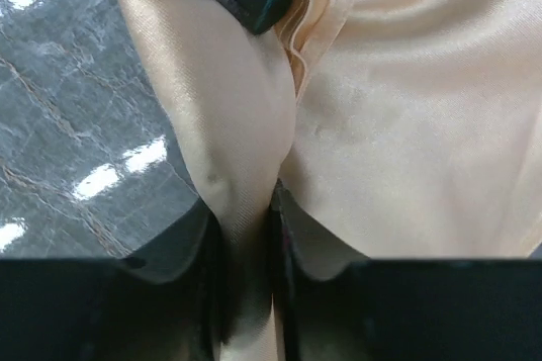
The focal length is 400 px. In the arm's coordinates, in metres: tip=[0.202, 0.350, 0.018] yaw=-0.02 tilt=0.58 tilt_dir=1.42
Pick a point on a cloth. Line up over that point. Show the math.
Cloth: pixel (407, 100)
Going straight down, the gripper lands at: (247, 187)
Gap right in the image ≈ 0.061 m
Gap up in the image ≈ 0.030 m
Image right, in the arm's axes = (cos(yaw), sin(yaw)) = (cos(-0.02), sin(-0.02)) = (1.000, -0.020)
Image up, in the arm's axes = (-sin(yaw), cos(yaw)) = (0.020, 1.000)
Move = gap right × image right + gap up × image up = 0.061 × (1.000, -0.020) + 0.030 × (0.020, 1.000) = (0.062, 0.029) m
New position = tip + move = (0.202, 0.350) + (0.062, 0.029) = (0.264, 0.379) m
Length of the move = √(0.062² + 0.029²) = 0.068 m
Lined up before the move (within 0.02 m)? 0.068 ≥ 0.02, so no
